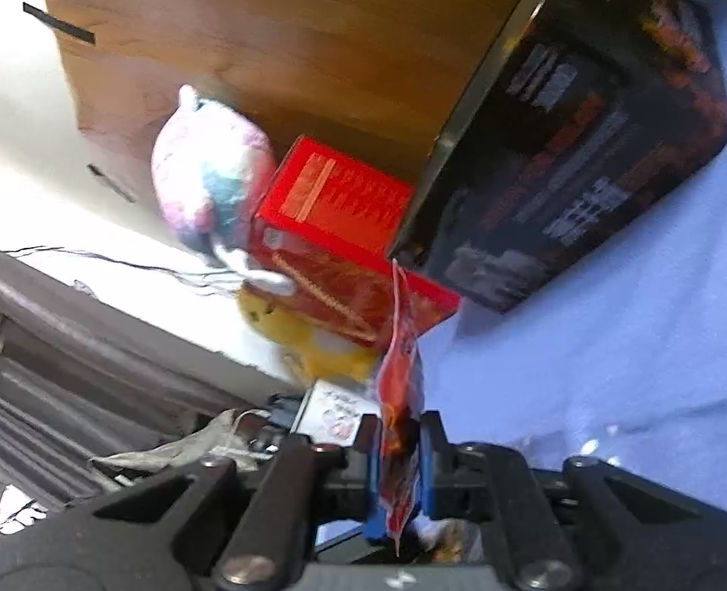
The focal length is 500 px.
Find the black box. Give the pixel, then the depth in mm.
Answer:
(578, 142), 176 mm

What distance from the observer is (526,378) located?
23.5 centimetres

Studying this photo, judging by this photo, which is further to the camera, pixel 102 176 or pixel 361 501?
pixel 102 176

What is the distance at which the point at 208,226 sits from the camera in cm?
43.6

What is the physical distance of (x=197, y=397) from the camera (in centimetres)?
122.7

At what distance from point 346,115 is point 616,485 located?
44.4 centimetres

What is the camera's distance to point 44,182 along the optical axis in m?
0.820

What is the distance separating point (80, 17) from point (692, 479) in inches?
24.05

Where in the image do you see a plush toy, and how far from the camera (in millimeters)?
(207, 170), 427 millimeters

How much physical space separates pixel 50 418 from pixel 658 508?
2609 millimetres

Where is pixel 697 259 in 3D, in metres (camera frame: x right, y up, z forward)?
(0.110, 0.012, 0.138)

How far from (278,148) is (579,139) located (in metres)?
0.415

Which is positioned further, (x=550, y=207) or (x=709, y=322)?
(x=550, y=207)

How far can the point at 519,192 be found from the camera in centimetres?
21.4

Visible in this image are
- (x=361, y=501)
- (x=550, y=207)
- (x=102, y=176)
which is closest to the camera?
(x=361, y=501)

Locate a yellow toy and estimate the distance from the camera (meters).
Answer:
[307,346], 0.658 meters

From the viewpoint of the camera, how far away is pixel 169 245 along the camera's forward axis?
2.940 ft

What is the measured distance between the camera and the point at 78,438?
2062 mm

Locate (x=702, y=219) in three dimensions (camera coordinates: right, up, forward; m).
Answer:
(0.117, 0.027, 0.143)

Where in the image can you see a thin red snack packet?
(402,371)

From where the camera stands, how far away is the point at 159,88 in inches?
19.47

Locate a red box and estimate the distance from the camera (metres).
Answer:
[336, 236], 0.435 metres
